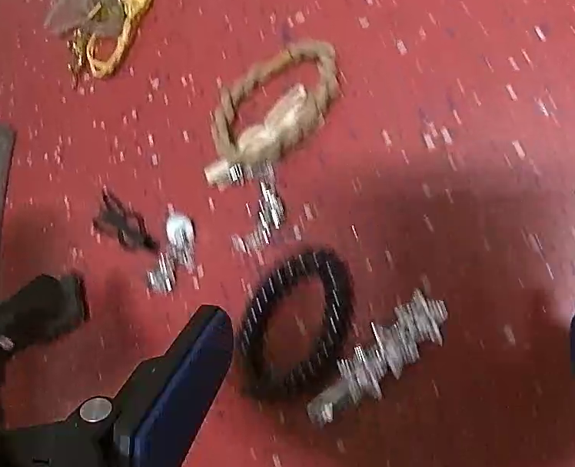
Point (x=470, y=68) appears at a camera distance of 156 millimetres.
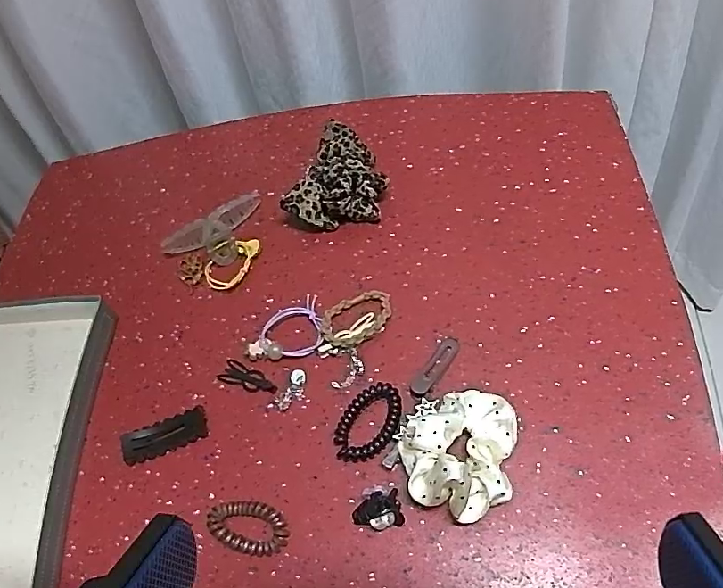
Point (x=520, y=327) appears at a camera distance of 414 millimetres.
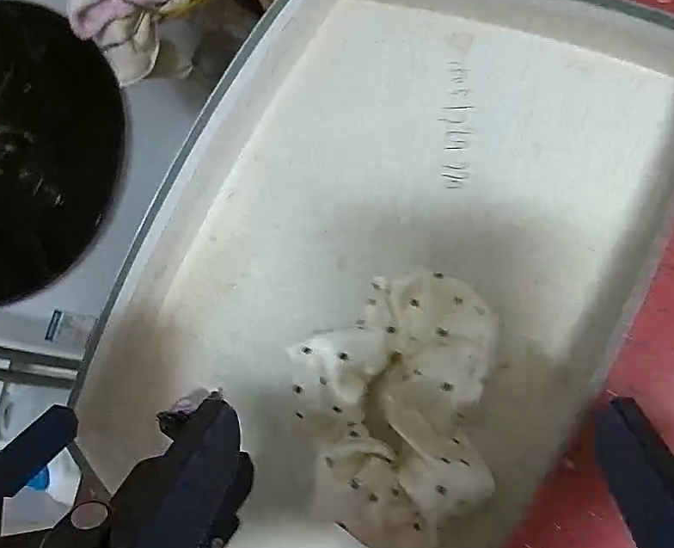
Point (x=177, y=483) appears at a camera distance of 86 millimetres.
